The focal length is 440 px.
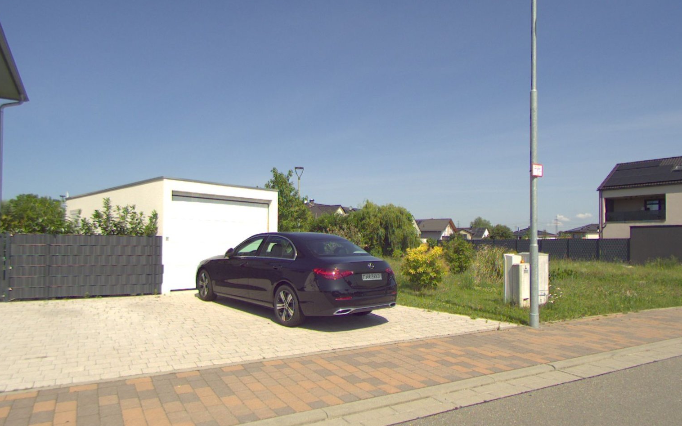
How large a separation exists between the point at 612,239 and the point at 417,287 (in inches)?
1368

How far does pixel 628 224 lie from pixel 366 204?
26538 mm

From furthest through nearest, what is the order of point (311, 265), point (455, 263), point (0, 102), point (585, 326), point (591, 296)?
1. point (455, 263)
2. point (0, 102)
3. point (591, 296)
4. point (585, 326)
5. point (311, 265)

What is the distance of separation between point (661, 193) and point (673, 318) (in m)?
37.3

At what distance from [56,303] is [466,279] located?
9852 millimetres

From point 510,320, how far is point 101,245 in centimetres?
815

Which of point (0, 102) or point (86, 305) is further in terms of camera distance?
point (0, 102)

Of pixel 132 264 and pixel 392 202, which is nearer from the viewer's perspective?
pixel 132 264

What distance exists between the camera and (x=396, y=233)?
5100 centimetres

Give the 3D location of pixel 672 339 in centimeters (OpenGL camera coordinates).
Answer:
(479, -177, -647)

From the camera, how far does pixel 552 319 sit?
766 cm

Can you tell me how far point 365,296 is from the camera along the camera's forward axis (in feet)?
22.0

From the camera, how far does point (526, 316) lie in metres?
7.40

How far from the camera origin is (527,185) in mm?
7480

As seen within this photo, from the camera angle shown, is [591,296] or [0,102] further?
[0,102]

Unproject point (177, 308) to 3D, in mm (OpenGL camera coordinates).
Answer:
(-2986, -1677, -7905)

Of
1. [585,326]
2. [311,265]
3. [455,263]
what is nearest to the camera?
[311,265]

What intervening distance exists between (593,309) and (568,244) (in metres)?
36.8

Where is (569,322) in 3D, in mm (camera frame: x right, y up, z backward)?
(3813, -1761, -7429)

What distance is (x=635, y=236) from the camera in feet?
123

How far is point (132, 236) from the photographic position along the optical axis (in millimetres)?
9423

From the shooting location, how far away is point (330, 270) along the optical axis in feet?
21.3

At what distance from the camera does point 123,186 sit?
1108 cm
